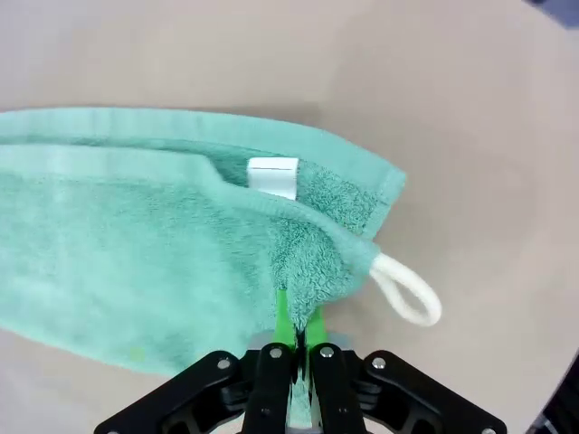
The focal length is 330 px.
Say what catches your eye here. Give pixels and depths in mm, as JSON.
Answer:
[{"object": "pinched towel", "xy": [135, 235], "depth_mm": 174}, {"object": "white label", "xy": [271, 177], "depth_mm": 159}]

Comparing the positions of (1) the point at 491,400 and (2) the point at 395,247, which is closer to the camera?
(2) the point at 395,247

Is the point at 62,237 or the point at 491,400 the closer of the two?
the point at 62,237

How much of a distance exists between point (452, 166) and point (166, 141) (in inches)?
6.99

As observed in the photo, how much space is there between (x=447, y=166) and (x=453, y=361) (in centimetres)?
17.0

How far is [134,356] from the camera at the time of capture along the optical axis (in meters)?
0.195

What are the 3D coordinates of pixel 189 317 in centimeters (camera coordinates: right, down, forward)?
(-6.1, 5.6, 18.5)

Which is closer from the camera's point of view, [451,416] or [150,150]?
[451,416]

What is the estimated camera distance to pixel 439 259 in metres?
0.216

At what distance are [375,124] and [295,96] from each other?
51mm

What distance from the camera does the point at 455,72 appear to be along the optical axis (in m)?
0.180

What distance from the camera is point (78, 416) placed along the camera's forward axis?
10.10 inches

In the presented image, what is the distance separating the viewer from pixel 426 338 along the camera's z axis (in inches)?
9.29

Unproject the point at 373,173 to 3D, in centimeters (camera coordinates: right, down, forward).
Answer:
(3.9, -2.4, 15.1)

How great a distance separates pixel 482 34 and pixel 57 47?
0.294m

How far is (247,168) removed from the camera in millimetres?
161

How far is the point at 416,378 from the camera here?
0.290ft

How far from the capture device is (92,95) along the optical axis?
0.172 m
